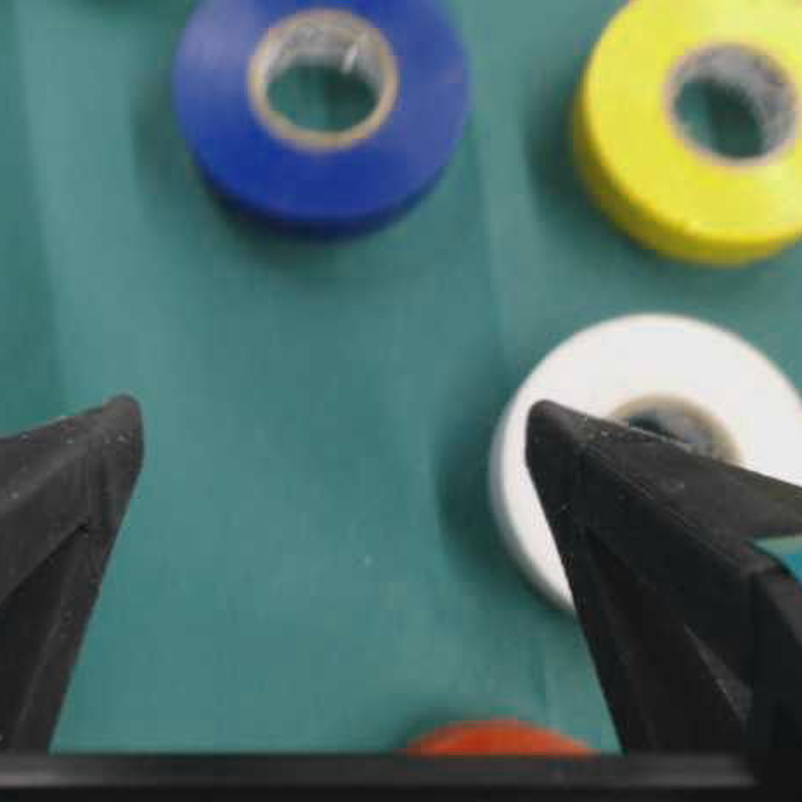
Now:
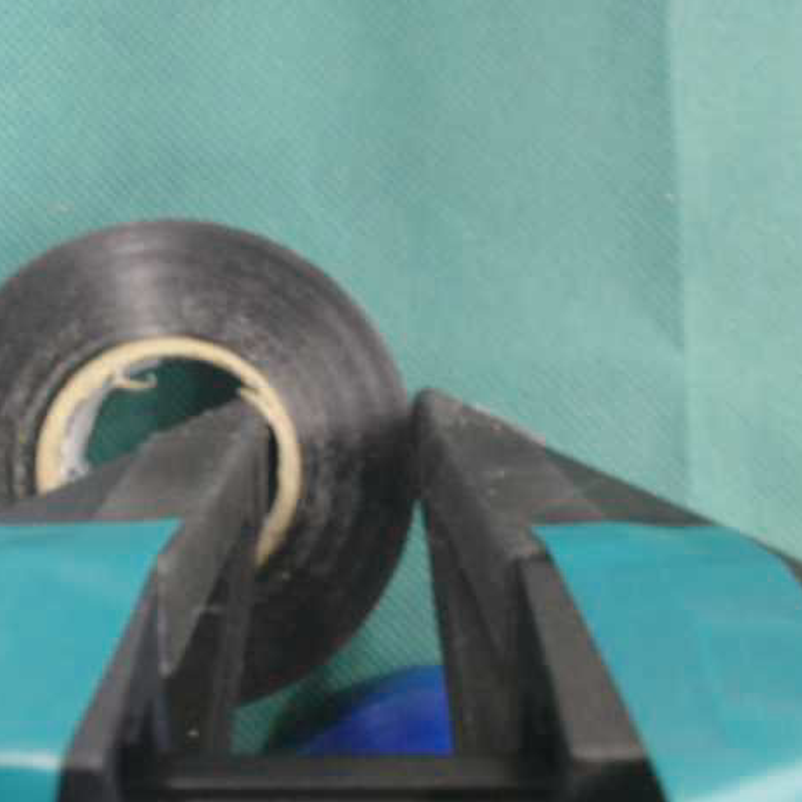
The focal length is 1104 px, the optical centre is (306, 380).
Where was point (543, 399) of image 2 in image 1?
out of view
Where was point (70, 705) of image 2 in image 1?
on the gripper
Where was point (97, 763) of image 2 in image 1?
on the gripper
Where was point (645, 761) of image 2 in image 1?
on the gripper
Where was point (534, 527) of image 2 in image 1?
on the gripper
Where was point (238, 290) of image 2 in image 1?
out of view
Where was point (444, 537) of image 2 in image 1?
on the gripper
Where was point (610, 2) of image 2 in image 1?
out of view
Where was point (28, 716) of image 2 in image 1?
on the gripper
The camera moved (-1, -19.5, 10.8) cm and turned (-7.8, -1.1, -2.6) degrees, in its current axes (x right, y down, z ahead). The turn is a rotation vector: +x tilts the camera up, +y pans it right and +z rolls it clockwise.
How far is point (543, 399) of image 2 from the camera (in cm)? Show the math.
Same point in image 1: out of view, so can't triangulate
Estimated depth ≈ 17.7 cm
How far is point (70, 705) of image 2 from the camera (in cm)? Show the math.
Same point in image 1: it moves with the camera, so can't triangulate
Estimated depth ≈ 7.2 cm
